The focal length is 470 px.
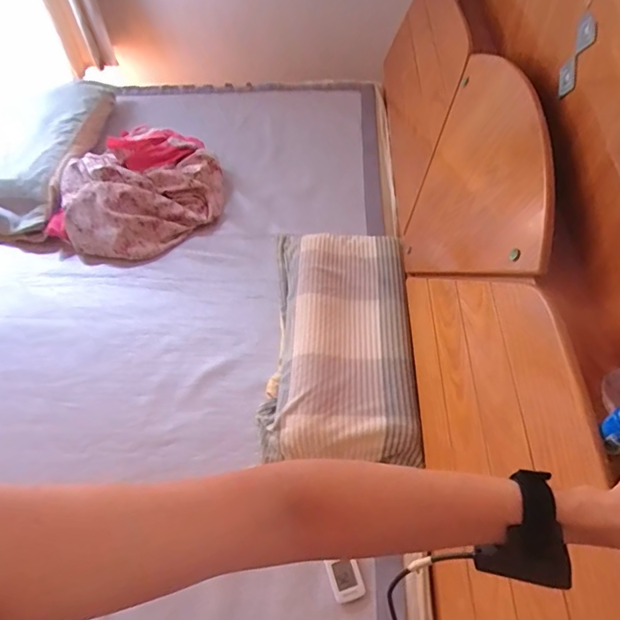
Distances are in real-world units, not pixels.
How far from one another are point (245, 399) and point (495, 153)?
2.311 feet

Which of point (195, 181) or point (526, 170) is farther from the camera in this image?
point (195, 181)

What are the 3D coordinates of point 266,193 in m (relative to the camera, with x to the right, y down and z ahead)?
(-0.130, -0.348, 1.399)

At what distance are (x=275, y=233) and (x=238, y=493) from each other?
1.081 m

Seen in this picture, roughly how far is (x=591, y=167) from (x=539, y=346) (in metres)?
0.292

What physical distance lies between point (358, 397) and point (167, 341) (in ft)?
1.610

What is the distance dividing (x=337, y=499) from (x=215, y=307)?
91.2 centimetres

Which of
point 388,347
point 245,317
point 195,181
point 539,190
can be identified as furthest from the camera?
point 195,181

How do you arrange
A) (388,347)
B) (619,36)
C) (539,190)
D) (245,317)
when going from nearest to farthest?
(619,36) < (539,190) < (388,347) < (245,317)

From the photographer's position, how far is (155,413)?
1.010 metres

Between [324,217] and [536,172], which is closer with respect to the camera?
[536,172]

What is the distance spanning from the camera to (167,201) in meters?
1.348

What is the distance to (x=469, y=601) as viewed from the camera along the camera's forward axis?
0.679 metres

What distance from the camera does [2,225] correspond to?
1263mm

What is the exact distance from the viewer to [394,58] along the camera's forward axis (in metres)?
1.642

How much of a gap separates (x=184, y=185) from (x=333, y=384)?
0.762m

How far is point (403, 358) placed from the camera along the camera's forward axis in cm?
98.8

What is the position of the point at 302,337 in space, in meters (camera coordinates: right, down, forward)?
(-0.017, 0.061, 1.031)

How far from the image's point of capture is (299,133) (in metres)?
1.765

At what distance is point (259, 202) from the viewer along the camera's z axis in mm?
1388

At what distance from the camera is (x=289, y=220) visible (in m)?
1.371

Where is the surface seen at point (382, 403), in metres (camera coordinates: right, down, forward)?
(0.143, 0.184, 0.932)

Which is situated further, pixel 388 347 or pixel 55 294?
pixel 55 294
